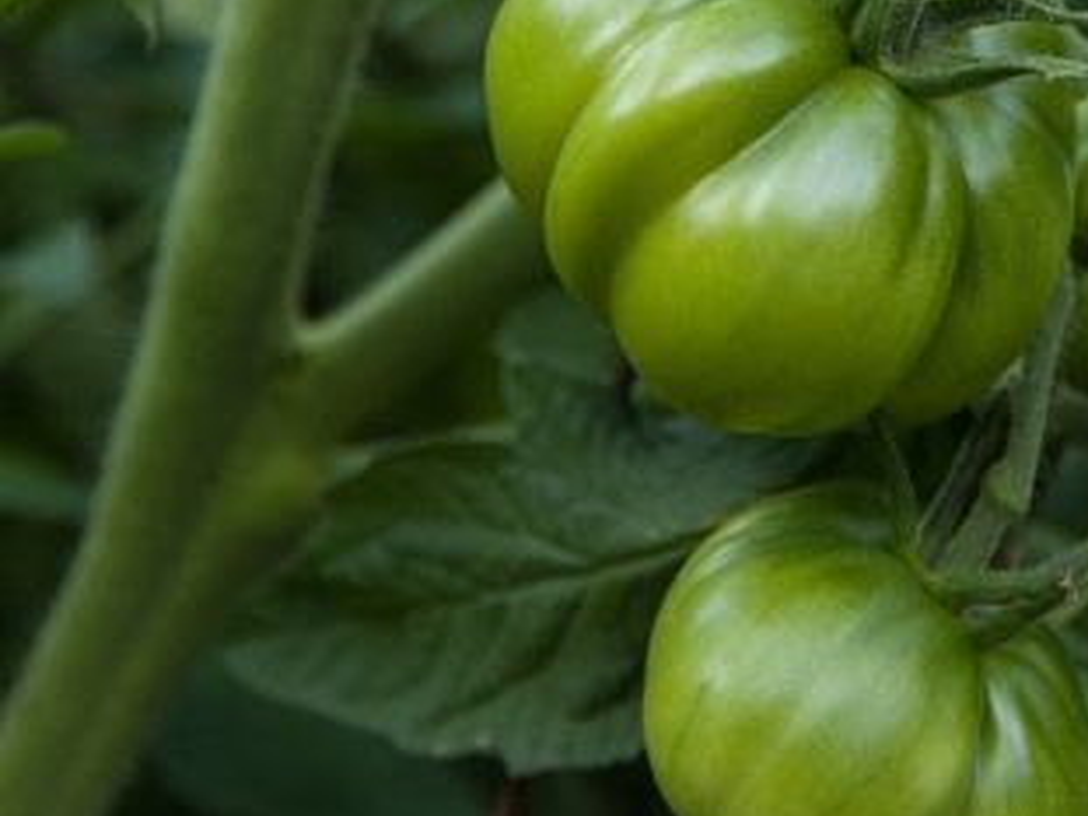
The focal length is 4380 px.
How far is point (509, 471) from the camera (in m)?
0.512
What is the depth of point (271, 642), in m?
0.517
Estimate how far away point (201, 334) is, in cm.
54.0
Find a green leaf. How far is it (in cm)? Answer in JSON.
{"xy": [505, 565], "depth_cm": 50.9}
